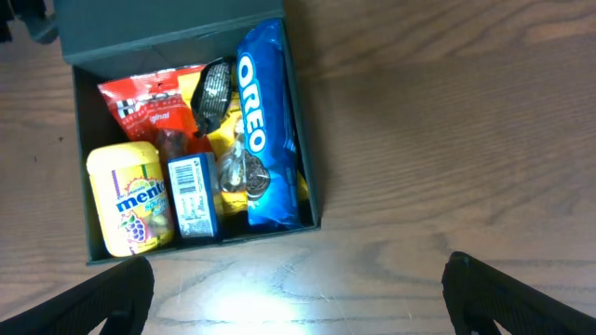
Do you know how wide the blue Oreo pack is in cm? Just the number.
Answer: 3.7
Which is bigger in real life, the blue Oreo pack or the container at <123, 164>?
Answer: blue Oreo pack
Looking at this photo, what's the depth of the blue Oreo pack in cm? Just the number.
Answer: 23.7
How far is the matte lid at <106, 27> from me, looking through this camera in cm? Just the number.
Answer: 27.0
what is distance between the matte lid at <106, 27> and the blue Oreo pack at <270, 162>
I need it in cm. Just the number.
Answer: 19.7
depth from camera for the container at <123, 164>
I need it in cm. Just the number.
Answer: 24.2
